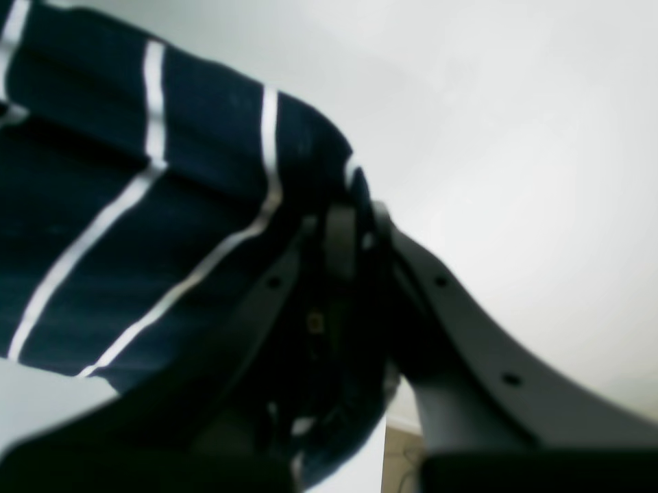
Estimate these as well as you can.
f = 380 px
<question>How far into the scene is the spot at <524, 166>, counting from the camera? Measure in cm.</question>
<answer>About 38.2 cm</answer>
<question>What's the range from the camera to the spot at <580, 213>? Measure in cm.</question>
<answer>About 41.5 cm</answer>
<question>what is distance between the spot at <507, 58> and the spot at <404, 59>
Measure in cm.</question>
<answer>About 8.8 cm</answer>
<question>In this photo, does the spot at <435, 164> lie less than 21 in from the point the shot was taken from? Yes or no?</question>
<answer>Yes</answer>
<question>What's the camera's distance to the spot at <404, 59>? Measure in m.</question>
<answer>About 0.329 m</answer>
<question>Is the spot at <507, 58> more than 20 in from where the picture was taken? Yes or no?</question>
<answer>No</answer>
